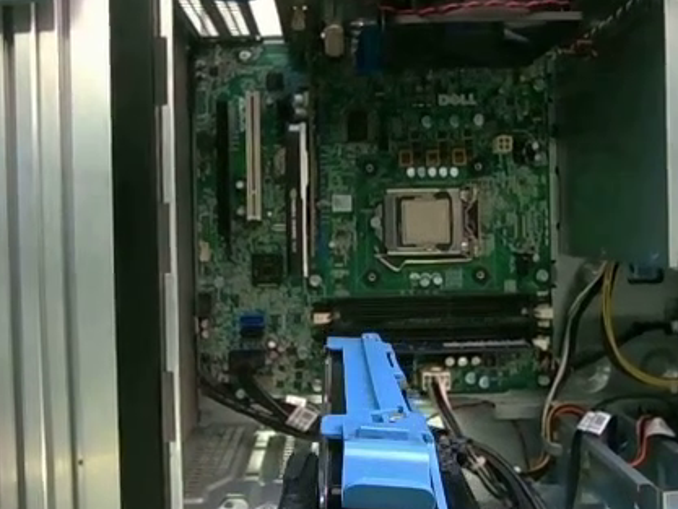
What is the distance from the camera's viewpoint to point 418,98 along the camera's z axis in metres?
0.438

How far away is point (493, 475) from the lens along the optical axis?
39.3 centimetres

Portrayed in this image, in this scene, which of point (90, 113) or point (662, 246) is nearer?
point (662, 246)

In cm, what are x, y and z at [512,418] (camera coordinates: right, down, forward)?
(12.3, 11.6, 46.0)

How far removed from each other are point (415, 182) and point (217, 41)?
16.6cm

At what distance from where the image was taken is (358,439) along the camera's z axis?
0.455 ft

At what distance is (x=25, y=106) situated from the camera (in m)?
0.450

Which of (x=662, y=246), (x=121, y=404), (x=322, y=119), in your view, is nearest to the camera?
(x=121, y=404)

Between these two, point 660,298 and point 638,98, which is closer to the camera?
point 638,98

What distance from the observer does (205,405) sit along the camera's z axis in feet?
1.478

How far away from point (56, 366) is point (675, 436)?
1.352ft

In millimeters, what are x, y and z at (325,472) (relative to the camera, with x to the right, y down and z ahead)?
(-3, 45, 136)

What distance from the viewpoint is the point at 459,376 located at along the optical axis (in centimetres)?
44.4

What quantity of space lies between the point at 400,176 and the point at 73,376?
271 millimetres

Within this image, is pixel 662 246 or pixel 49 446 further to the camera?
pixel 49 446

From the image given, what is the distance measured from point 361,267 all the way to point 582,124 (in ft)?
0.559

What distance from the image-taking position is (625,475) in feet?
1.088

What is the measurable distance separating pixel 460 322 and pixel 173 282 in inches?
8.61

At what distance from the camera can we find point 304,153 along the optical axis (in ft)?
1.212

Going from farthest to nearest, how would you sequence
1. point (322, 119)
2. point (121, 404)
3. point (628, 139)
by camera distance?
point (322, 119) → point (628, 139) → point (121, 404)

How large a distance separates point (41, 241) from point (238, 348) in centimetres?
16.2

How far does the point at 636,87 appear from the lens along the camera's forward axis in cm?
33.0

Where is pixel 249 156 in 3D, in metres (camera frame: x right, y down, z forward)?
(-0.059, -0.065, 0.426)
